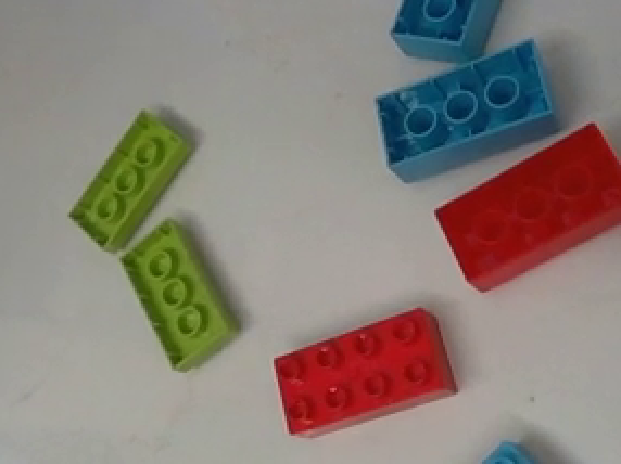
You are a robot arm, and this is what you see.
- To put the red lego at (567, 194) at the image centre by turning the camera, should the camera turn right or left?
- Right.
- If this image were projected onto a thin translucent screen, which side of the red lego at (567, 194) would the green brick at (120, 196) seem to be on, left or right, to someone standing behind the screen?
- Right.
